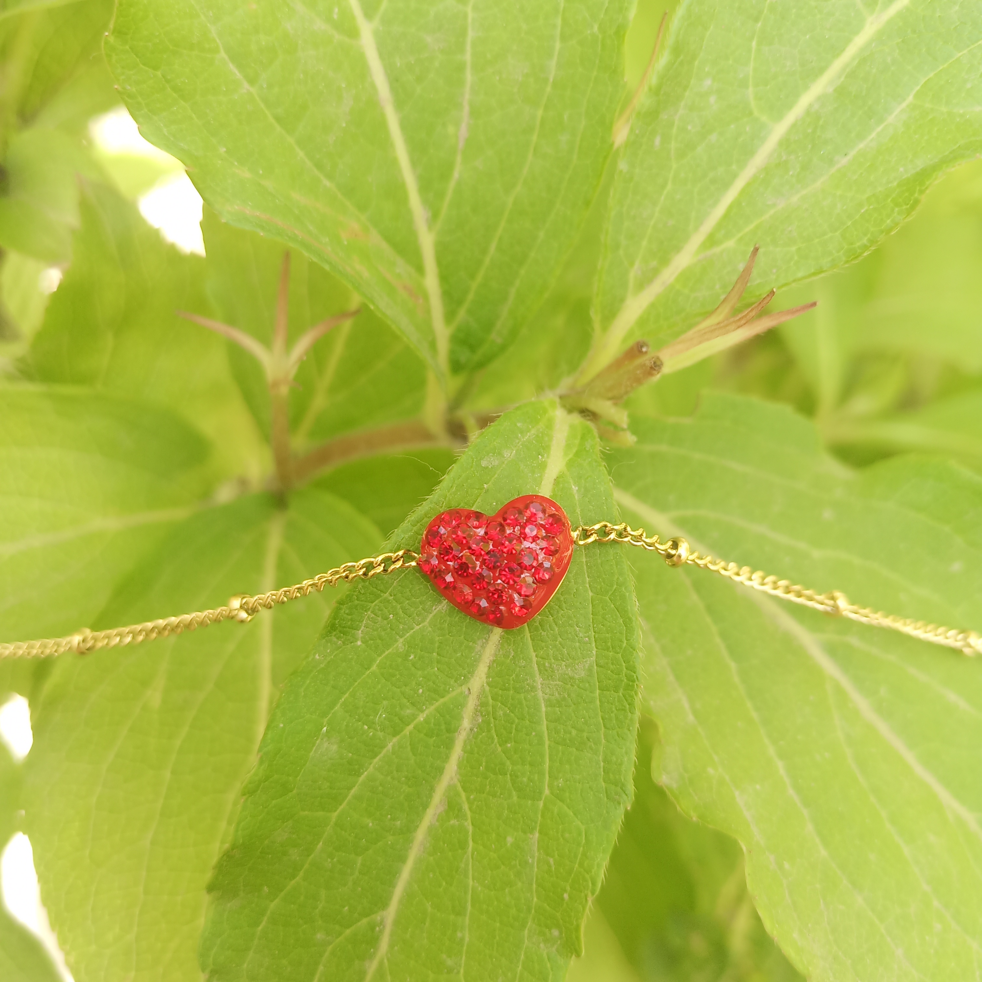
Q1. Work out how far the heart-shaped charm at <499, 559> is from the camera's viewpoint.
A1. It's roughly 8.7 cm from the lens.

Q2. Looking at the heart-shaped charm at <499, 559>, how wide is it?
A2. 1.2 cm, roughly.

